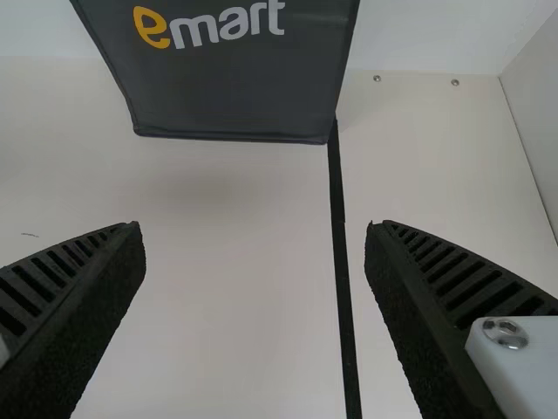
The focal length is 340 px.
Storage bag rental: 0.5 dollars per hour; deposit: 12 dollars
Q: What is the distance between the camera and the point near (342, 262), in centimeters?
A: 45 cm
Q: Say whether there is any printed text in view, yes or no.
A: Yes, there is printed text in view.
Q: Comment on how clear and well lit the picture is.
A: The picture is fairly clear, with soft, even lighting and only faint shadows.
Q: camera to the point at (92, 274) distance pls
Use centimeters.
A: 12 cm
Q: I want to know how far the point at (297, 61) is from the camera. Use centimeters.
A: 39 cm
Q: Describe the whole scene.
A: A dark grey, fabric-like item with the word "emart" on it sits at the top of a pale, off-white surface, with a long black strap or strip running down from its lower right corner. Two black, ribbed gripper fingers reach in from the lower left and right. Two small round fittings are visible on the surface near the upper right.
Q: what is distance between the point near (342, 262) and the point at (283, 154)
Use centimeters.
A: 18 cm
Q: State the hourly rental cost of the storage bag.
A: 0.5 dollars per hour
